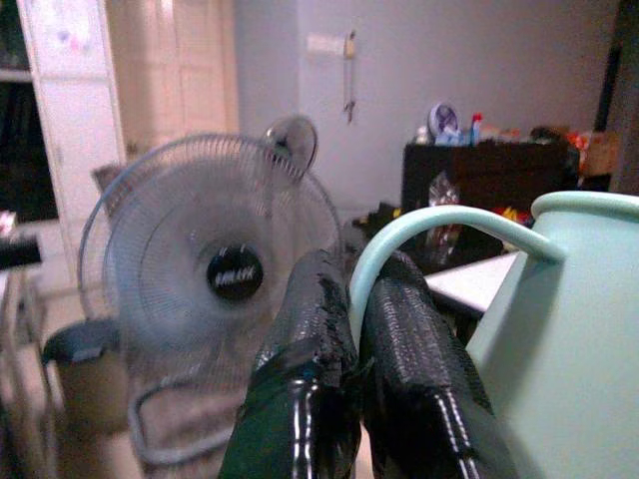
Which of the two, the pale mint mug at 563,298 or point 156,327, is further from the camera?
Point 156,327
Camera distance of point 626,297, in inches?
3.6 in
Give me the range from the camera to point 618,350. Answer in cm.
9.0 cm
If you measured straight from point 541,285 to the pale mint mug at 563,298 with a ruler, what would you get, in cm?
0.7 cm
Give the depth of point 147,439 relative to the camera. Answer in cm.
68.4 cm
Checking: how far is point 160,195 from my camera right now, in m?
0.581 m
